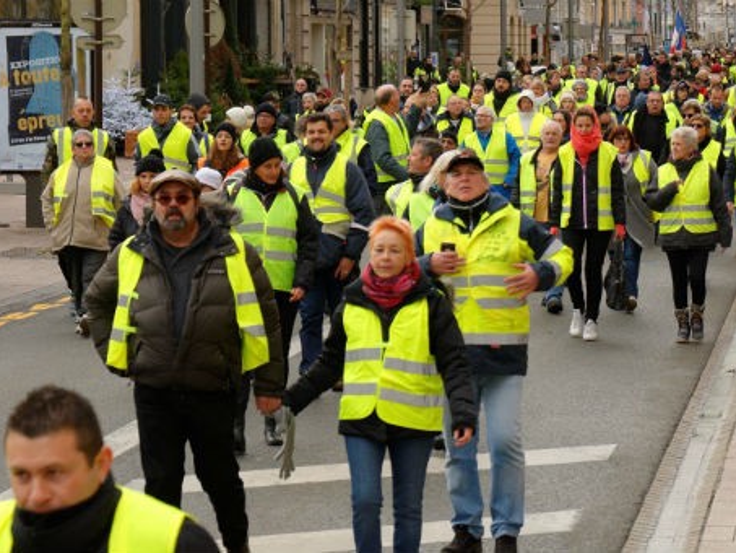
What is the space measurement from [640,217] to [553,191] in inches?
74.7

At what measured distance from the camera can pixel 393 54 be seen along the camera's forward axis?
2557 inches

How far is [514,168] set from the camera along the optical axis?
19.6 meters

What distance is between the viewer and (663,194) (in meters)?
16.3

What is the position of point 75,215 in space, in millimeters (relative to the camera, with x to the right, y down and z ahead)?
(-2129, -444, 15757)

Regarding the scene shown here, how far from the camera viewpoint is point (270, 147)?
11367 mm

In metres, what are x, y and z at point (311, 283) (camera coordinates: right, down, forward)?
(-0.31, 0.04, 11.68)

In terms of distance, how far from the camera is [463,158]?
9133 mm

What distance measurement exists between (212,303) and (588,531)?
241cm

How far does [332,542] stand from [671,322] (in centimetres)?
821

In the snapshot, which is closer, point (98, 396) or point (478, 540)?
point (478, 540)

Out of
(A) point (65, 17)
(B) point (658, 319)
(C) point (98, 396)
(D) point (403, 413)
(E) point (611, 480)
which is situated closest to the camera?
(D) point (403, 413)

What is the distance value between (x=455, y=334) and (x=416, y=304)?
18 centimetres

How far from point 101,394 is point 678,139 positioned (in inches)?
199

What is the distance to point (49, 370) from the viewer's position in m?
14.9

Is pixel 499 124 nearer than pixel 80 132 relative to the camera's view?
No

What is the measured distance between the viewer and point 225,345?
27.3 feet

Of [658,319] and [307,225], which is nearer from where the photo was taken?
[307,225]

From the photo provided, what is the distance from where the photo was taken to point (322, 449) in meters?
11.8

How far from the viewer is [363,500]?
7.86m

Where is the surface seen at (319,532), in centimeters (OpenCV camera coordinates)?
(-22, 115, 970)

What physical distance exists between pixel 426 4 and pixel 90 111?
43.7m

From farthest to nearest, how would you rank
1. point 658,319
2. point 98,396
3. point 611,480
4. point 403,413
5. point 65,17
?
point 65,17 → point 658,319 → point 98,396 → point 611,480 → point 403,413
